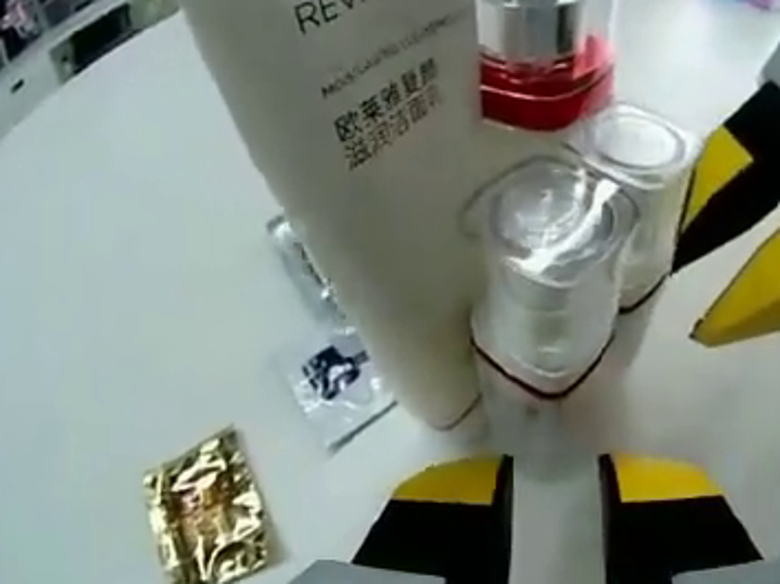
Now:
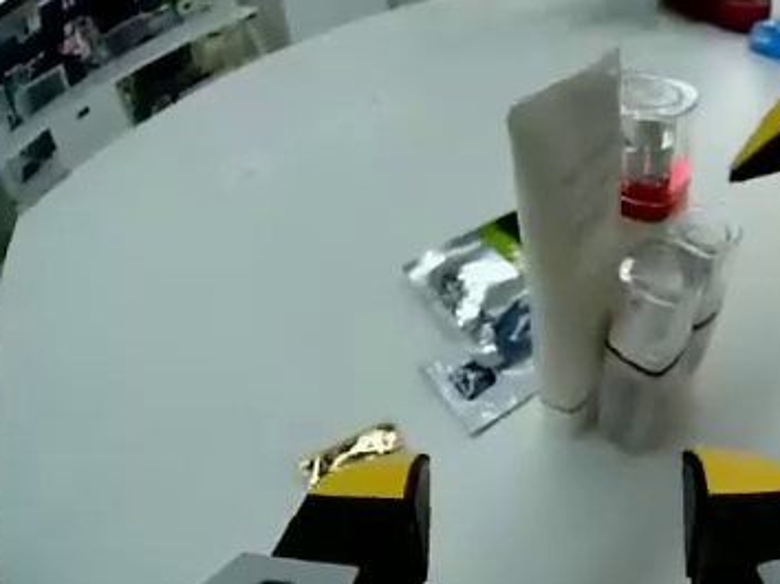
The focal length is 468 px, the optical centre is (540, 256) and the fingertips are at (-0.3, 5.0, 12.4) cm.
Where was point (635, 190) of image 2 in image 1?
[514, 75]
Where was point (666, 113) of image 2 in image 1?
out of view
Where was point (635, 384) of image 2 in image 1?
[526, 398]
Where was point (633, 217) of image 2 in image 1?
[511, 121]
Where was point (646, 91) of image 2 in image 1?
out of view
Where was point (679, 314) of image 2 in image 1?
[582, 297]
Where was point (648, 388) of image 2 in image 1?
[547, 405]
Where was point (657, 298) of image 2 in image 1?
[544, 277]
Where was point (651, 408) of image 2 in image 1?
[556, 421]
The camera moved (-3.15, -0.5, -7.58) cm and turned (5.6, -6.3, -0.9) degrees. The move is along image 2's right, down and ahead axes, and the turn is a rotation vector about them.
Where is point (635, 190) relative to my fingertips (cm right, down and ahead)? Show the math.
In image 1: (514, 75)
Lens distortion: small
Corrected for the turn = (514, 75) rotated by (-5.6, 6.3, 0.9) degrees = (568, 126)
Shift in x = 568 - 635 = -67 px
Pixels from centre = 568 - 540 = 28 px
Depth = (focal length * move right - pixels from centre * move ahead) / shift = (468 * (-3.15) - 28 * (-7.58)) / (-67) = (-1474.2 - (-212.24)) / (-67) = -1261.96 / (-67) = 18.8 cm
Right of the camera = (x - centre x) * depth / focal length = (635 - 540) * 18.8 / 468 = 3.8 cm
Down from the camera = (y - centre y) * depth / focal length = (190 - 256) * 18.8 / 468 = -2.7 cm
Offset = (right, down, depth) - fingertips = (3.8, -2.7, 18.8) - (-0.3, 5.0, 12.4) = (4.1, -7.7, 6.4) cm
Is that point where the fingertips would close? no
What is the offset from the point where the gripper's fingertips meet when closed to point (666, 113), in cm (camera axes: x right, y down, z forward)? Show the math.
In image 1: out of view, so can't triangulate
Depth: about 16.3 cm
Right of the camera: about 4.7 cm
Down from the camera: about -5.3 cm
Offset = (right, down, depth) - fingertips = (4.7, -5.3, 16.3) - (-0.3, 5.0, 12.4) = (5.0, -10.3, 3.9) cm
Is that point where the fingertips would close? no
